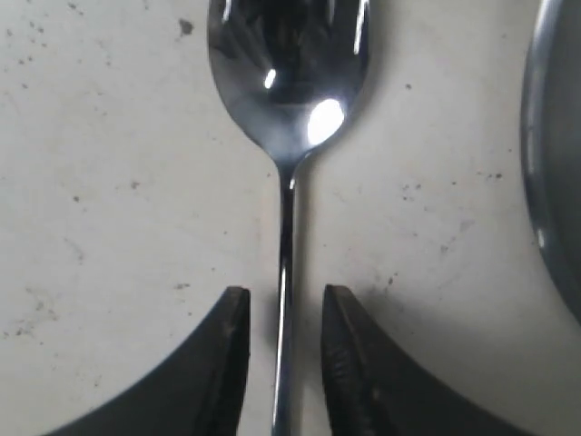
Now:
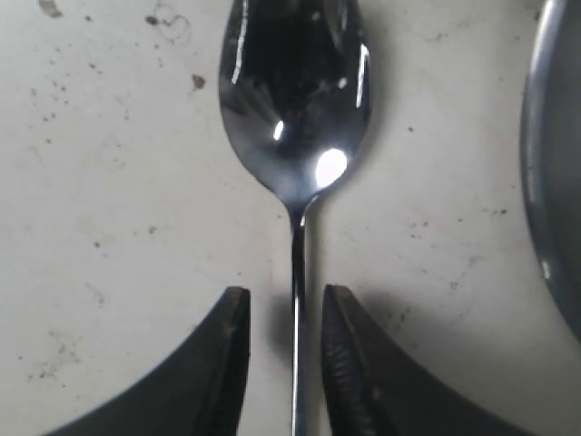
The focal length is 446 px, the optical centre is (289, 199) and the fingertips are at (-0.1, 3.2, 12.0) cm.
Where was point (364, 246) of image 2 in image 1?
[355, 208]
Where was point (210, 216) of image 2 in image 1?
[195, 172]
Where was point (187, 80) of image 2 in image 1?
[174, 24]
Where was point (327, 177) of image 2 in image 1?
[320, 133]
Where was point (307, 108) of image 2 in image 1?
[301, 52]
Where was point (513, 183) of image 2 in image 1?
[510, 147]
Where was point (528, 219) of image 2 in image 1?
[525, 184]
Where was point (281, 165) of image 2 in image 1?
[272, 118]
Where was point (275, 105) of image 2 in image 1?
[268, 47]
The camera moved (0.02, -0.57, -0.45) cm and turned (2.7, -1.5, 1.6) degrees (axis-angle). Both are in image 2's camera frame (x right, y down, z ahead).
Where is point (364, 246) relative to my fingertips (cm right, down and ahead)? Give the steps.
Match in image 1: (355, 208)
Lens distortion: small
Corrected for the turn = (355, 208) rotated by (-2.7, 1.5, -1.6) degrees = (368, 227)
Disparity in y = 227 − 246 = -19 px
Pixels from centre = 227 − 199 = 28 px
Depth = (focal length × move down − pixels from centre × move ahead) ÷ disparity = (446 × (-0.57) − 28 × (-0.45)) ÷ (-19) = (-254.22 − (-12.6)) ÷ (-19) = -241.62 ÷ (-19) = 12.7 cm
Right of the camera = (x − centre x) × depth ÷ focal length = (364 − 289) × 12.7 ÷ 446 = 2.1 cm
Down from the camera = (y − centre y) × depth ÷ focal length = (246 − 199) × 12.7 ÷ 446 = 1.3 cm
Offset = (right, down, depth) − fingertips = (2.1, 1.3, 12.7) − (-0.1, 3.2, 12.0) = (2.2, -1.9, 0.7) cm
Between the fingers? maybe
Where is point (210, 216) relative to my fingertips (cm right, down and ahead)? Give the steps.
Match in image 1: (195, 172)
Lens distortion: small
Corrected for the turn = (195, 172) rotated by (-2.7, 1.5, -1.6) degrees = (207, 196)
Disparity in y = 196 − 216 = -20 px
Pixels from centre = 196 − 199 = -3 px
Depth = (focal length × move down − pixels from centre × move ahead) ÷ disparity = (446 × (-0.57) − (-3) × (-0.45)) ÷ (-20) = (-254.22 − 1.35) ÷ (-20) = -255.57 ÷ (-20) = 12.8 cm
Right of the camera = (x − centre x) × depth ÷ focal length = (210 − 289) × 12.8 ÷ 446 = -2.3 cm
Down from the camera = (y − centre y) × depth ÷ focal length = (216 − 199) × 12.8 ÷ 446 = 0.5 cm
Offset = (right, down, depth) − fingertips = (-2.3, 0.5, 12.8) − (-0.1, 3.2, 12.0) = (-2.2, -2.7, 0.8) cm
Between the fingers? no
